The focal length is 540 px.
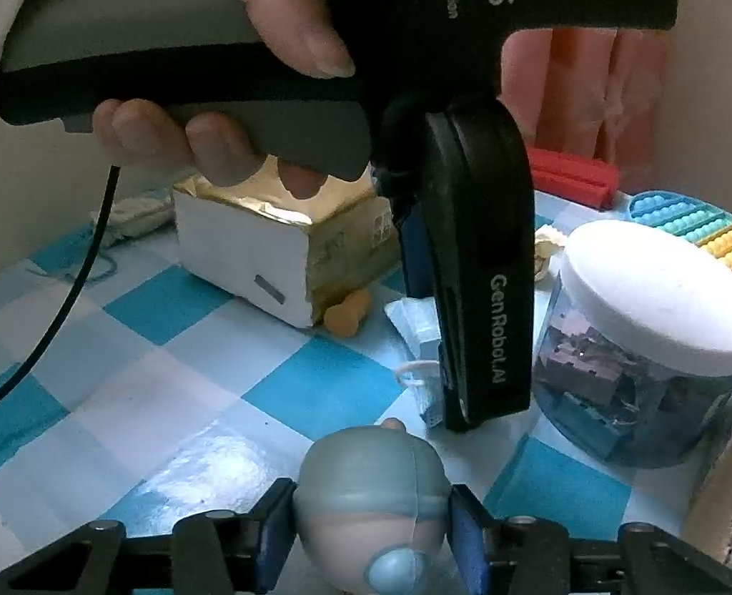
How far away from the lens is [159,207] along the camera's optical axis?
0.319 meters

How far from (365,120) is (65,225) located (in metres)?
0.293

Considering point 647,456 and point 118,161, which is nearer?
point 118,161

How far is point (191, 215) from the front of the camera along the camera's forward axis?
262mm

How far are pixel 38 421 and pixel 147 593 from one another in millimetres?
101

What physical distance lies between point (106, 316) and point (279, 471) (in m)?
0.138

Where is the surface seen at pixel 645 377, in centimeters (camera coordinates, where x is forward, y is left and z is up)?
(17.7, -10.4, -2.7)

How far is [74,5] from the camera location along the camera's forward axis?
10.5 cm

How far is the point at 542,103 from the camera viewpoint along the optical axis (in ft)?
1.952

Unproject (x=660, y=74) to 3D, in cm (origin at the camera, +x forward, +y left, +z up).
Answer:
(84.0, -54.8, 44.3)

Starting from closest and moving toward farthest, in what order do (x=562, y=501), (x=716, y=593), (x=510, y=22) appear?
(x=716, y=593), (x=510, y=22), (x=562, y=501)

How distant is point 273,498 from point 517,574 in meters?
0.069

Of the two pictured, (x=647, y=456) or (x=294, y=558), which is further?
(x=647, y=456)

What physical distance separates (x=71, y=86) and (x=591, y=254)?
0.194m

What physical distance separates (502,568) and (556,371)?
13.6 cm

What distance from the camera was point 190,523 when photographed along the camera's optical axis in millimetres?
97

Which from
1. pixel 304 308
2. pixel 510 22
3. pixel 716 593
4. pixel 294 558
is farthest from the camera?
pixel 304 308

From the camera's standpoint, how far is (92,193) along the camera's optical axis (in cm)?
34.6

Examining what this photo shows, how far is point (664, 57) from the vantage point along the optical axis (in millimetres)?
836

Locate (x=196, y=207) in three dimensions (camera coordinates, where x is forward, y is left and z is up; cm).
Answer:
(25.7, 8.5, 4.7)

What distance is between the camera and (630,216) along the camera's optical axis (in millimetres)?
389

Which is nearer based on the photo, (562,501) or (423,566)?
(423,566)

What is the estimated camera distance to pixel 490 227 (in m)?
0.108
